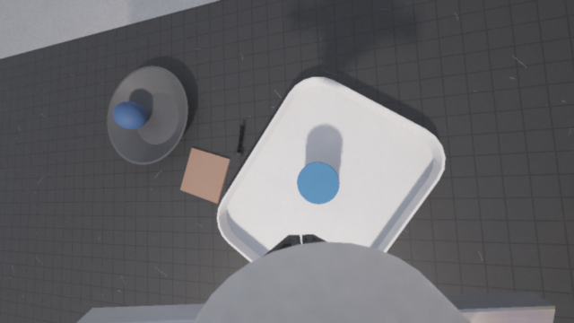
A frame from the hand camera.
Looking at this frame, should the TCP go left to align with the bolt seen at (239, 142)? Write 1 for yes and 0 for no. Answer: 1
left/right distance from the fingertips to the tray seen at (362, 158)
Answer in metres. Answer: Roughly 0.085 metres to the right.
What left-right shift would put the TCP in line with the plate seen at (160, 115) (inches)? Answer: My estimate is 7.8 inches to the left.
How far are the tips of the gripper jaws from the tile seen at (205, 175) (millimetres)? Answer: My estimate: 212 millimetres.
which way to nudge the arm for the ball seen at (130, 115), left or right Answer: Left, judging by the image.
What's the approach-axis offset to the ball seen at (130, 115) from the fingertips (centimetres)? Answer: 18.1 centimetres forward.
